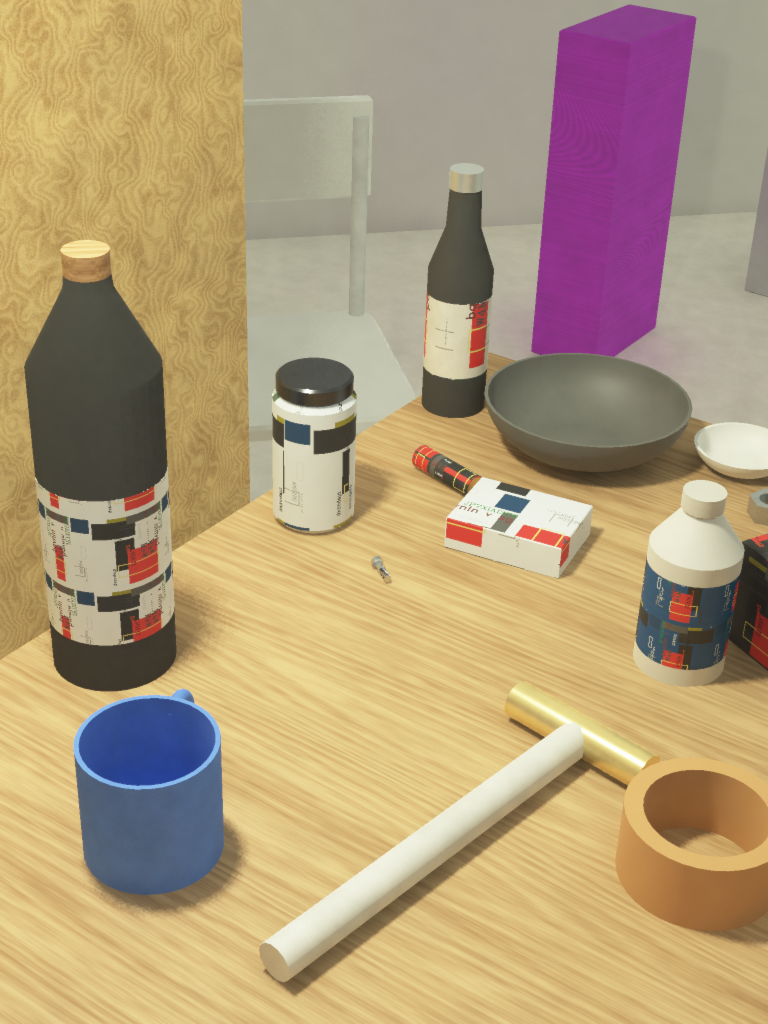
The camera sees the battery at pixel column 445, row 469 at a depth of 133 centimeters.
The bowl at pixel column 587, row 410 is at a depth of 145 centimeters.
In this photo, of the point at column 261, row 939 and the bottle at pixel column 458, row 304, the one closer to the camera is the point at column 261, row 939.
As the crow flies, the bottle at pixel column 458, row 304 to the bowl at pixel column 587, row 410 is 17 centimeters.
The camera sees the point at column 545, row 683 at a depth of 110 centimeters.
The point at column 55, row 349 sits 96 centimeters from the camera.
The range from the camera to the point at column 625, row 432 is 142 centimeters.
